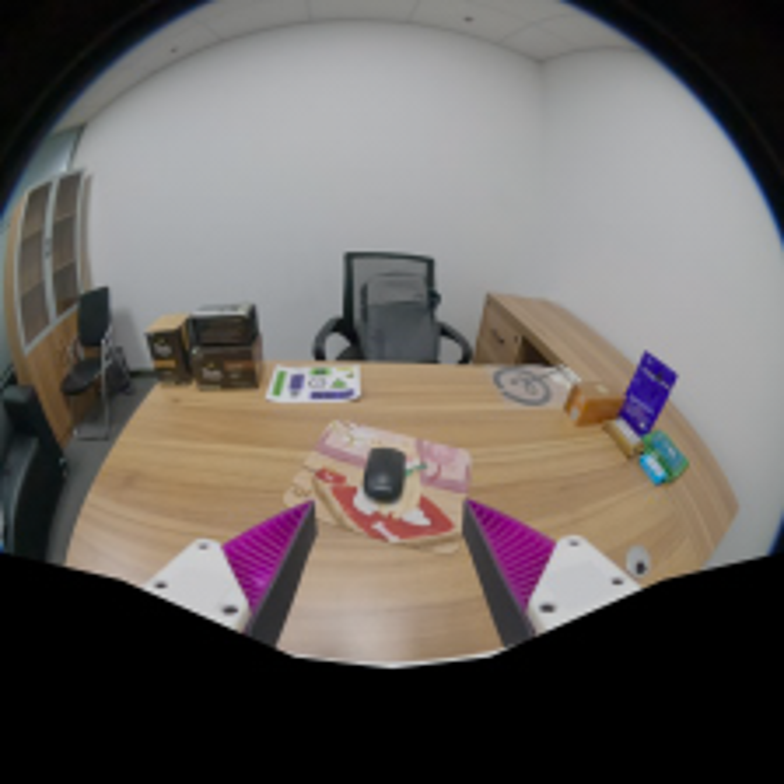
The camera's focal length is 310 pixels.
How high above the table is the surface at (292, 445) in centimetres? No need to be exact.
The surface at (292, 445) is 0 cm above the table.
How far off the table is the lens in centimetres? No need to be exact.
The camera is 37 cm above the table.
